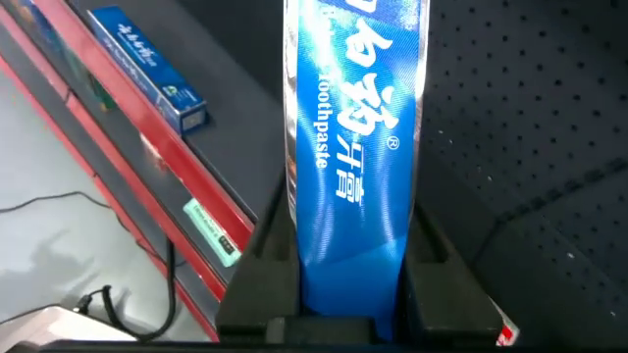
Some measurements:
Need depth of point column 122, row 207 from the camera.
106.8 centimetres, roughly.

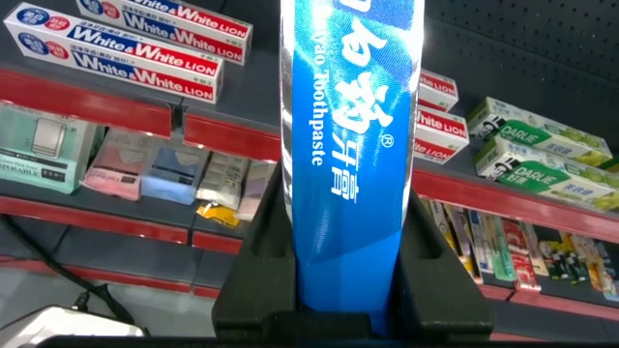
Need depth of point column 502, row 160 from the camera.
42.7 centimetres, roughly.

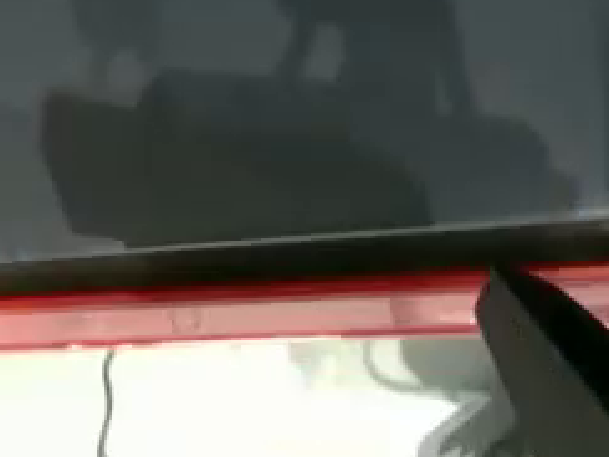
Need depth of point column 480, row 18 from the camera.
19.3 centimetres, roughly.

